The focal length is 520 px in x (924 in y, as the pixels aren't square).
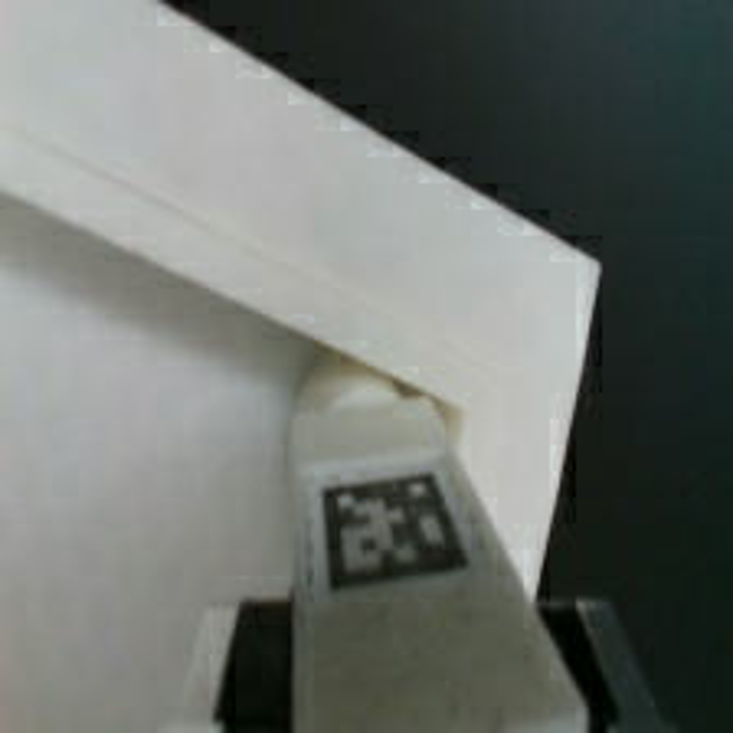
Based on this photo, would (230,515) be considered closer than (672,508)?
Yes

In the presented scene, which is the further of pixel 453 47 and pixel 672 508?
pixel 672 508

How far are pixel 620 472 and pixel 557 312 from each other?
0.198ft

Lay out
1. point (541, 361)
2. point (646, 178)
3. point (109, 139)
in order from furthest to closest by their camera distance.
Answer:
point (646, 178) → point (541, 361) → point (109, 139)

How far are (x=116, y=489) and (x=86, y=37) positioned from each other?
6.4 centimetres

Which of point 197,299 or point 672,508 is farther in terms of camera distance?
point 672,508

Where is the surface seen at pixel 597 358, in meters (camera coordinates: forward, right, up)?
(0.152, 0.066, 0.000)

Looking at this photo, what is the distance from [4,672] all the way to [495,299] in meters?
0.133

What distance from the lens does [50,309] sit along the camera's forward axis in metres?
0.121

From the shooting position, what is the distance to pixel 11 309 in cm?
11.9

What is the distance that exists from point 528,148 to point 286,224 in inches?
2.83

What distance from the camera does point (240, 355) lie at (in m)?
0.131

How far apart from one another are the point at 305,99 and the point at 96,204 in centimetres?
4.1

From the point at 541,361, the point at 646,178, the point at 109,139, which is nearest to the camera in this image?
the point at 109,139

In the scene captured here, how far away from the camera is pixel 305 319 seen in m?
0.107

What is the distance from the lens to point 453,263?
4.35 inches

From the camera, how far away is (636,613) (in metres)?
0.168

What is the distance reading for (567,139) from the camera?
0.142 metres

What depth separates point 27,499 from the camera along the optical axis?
0.414ft

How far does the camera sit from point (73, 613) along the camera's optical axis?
13.3 centimetres

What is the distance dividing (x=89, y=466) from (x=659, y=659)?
17.5cm

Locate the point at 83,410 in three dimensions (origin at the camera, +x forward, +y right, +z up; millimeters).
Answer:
(126, -70, -7)

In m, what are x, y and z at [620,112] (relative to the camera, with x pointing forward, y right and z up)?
(0.143, 0.069, 0.039)
